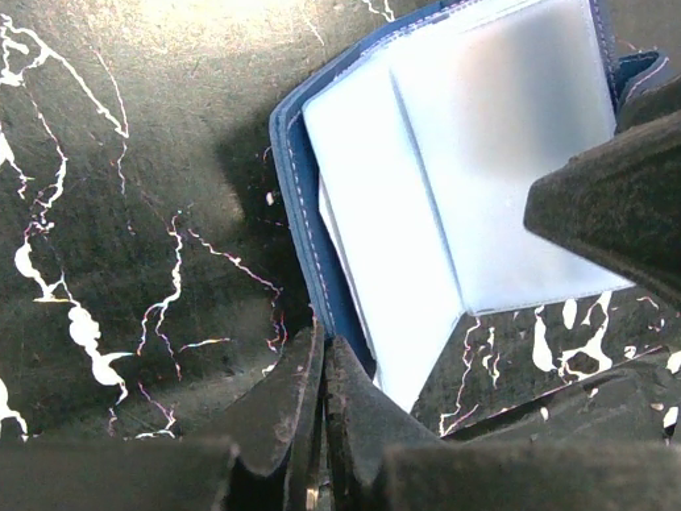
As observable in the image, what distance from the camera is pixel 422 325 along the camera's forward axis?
18.0 centimetres

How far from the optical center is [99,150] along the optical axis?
0.536 feet

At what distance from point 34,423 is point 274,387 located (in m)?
0.117

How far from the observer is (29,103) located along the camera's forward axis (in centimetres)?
15.5

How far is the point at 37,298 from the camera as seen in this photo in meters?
0.168

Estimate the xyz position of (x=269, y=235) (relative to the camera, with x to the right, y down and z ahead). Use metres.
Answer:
(-0.023, -0.007, 0.186)

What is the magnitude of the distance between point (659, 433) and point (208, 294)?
0.755ft

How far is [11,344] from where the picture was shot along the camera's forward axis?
0.554ft

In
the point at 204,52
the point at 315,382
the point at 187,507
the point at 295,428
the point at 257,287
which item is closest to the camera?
the point at 187,507

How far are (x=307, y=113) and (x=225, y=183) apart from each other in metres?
0.058

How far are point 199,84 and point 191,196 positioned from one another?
0.033 metres

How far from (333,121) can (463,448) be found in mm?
117

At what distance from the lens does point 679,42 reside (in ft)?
0.712

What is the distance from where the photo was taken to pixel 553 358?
0.783 ft

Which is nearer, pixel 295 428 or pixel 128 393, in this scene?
pixel 295 428

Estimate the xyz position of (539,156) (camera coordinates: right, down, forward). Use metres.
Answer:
(0.062, -0.031, 0.181)

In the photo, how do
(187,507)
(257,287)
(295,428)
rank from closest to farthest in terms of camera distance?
(187,507), (295,428), (257,287)

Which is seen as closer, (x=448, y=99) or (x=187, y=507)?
(x=187, y=507)

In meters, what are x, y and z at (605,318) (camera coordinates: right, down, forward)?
(0.112, 0.027, 0.242)

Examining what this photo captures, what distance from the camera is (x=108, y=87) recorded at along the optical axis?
0.160 metres

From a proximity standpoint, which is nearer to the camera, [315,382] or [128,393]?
[315,382]

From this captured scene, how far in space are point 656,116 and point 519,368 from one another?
118 millimetres

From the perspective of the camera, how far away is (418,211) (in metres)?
0.179
